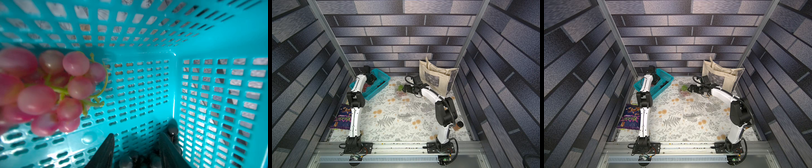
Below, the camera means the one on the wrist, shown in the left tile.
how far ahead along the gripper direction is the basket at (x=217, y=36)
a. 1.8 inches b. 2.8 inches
a. 1.8 inches
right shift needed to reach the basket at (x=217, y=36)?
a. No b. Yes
b. Yes
